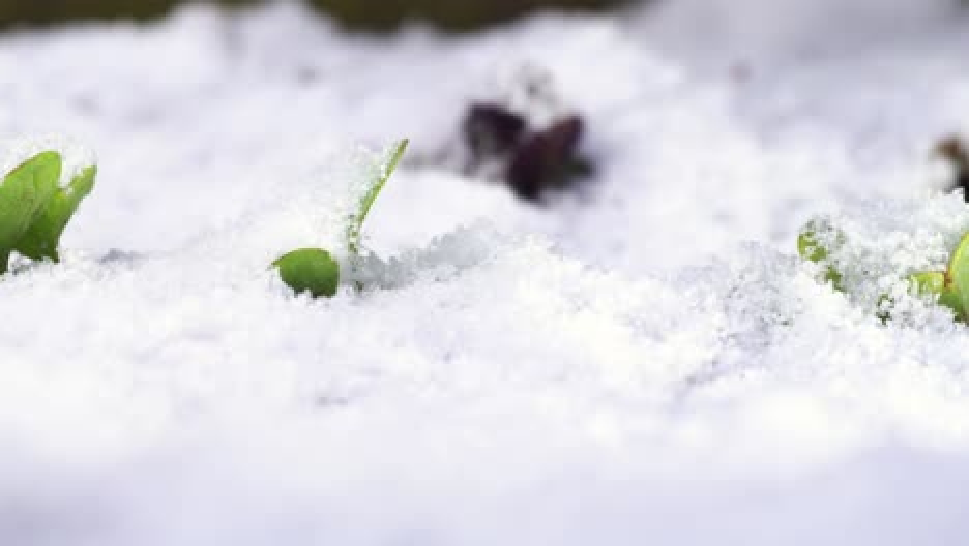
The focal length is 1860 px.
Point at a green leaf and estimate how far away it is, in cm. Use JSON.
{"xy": [373, 193], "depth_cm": 27.4}
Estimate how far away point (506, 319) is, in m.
0.265
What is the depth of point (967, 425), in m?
0.246
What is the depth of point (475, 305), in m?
0.270
